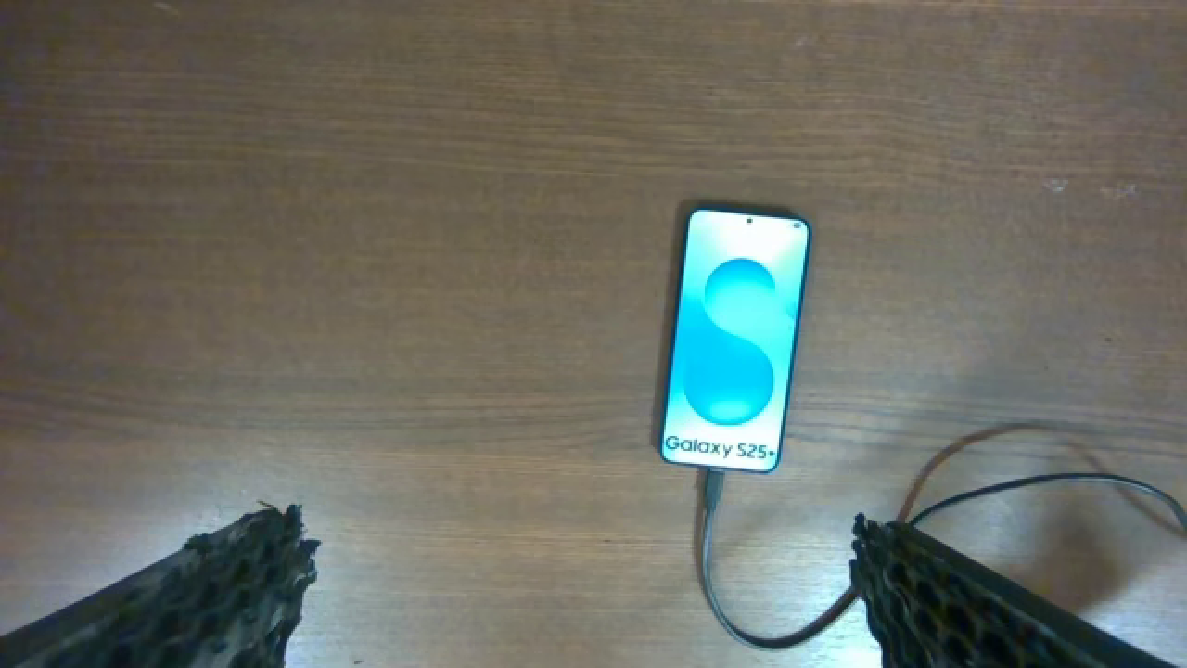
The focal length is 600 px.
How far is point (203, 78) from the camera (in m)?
0.36
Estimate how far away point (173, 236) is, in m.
0.37
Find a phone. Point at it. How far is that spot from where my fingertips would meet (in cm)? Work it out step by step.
Where the fingertips would meet: at (588, 548), depth ≈ 9.5 cm
Phone: at (744, 269), depth ≈ 36.6 cm
Forward = object depth - fingertip depth = 36.6 - 9.5 = 27.1 cm
Right of the fingertips ≈ 9.2 cm
Down from the fingertips ≈ -7.3 cm
Distance = sqrt(forward^2 + right^2 + down^2) = sqrt(27.1^2 + 9.2^2 + (-7.3)^2) = 29.5 cm
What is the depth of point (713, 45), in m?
0.36
